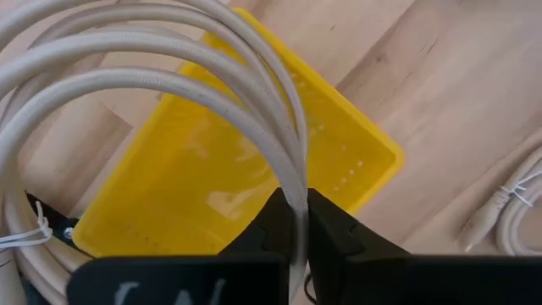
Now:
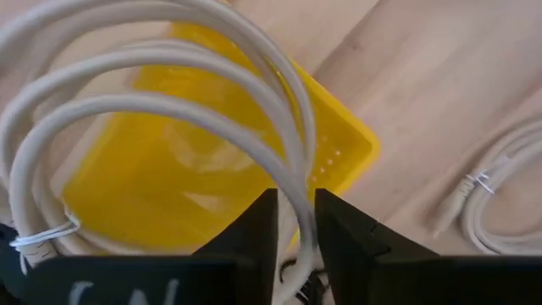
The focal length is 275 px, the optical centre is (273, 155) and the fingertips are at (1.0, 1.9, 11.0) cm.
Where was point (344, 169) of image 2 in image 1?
[366, 180]
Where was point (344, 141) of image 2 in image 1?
[366, 152]
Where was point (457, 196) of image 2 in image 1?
[491, 209]
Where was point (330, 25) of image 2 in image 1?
[355, 39]
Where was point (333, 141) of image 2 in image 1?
[354, 151]
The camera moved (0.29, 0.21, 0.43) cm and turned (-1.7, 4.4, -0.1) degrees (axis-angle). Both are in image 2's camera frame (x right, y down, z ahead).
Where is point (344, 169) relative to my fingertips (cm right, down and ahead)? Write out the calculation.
In image 1: (366, 180)
Lens distortion: small
Without the rotation = (366, 180) rotated by (1.7, -4.4, 0.1) degrees = (343, 171)
Parallax in y = 171 - 169 = 2 px, too small to triangulate
Depth: about 15.3 cm
Right of the camera = (x - centre x) * depth / focal length = (344 - 273) * 15.3 / 275 = 4.0 cm
Down from the camera = (y - centre y) * depth / focal length = (169 - 155) * 15.3 / 275 = 0.8 cm
From the fingertips = (right, down, depth) - fingertips = (4.0, 0.8, 15.3) - (1.0, 1.9, 11.0) = (3.0, -1.1, 4.3) cm
Between the fingers? no
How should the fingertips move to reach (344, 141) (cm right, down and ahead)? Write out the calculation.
In image 1: (366, 152)
Lens distortion: small
Without the rotation = (366, 152) rotated by (1.7, -4.4, 0.1) degrees = (343, 144)
Parallax in y = 144 - 141 = 3 px, too small to triangulate
Depth: about 15.1 cm
Right of the camera = (x - centre x) * depth / focal length = (344 - 273) * 15.1 / 275 = 3.9 cm
Down from the camera = (y - centre y) * depth / focal length = (141 - 155) * 15.1 / 275 = -0.8 cm
From the fingertips = (right, down, depth) - fingertips = (3.9, -0.8, 15.1) - (1.0, 1.9, 11.0) = (2.9, -2.7, 4.1) cm
Between the fingers? no
